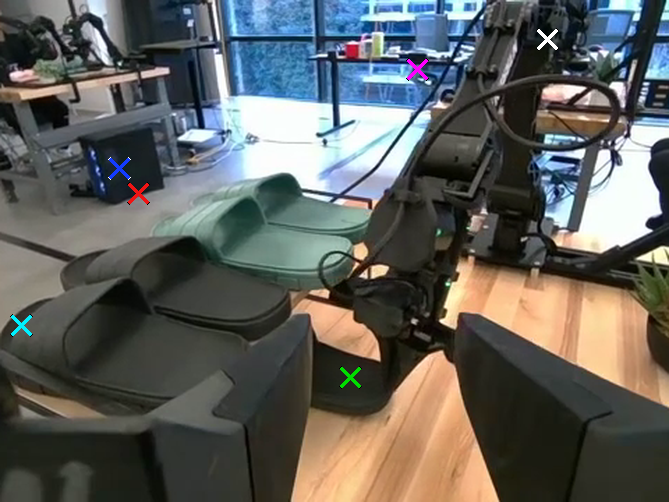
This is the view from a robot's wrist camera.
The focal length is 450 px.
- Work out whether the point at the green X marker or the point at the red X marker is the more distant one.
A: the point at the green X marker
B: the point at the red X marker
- B
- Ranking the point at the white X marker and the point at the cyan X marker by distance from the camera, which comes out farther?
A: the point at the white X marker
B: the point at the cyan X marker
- A
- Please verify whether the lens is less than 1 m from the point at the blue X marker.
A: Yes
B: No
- B
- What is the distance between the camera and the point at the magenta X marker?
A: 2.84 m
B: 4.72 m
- B
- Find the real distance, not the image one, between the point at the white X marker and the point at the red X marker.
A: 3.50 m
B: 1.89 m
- A
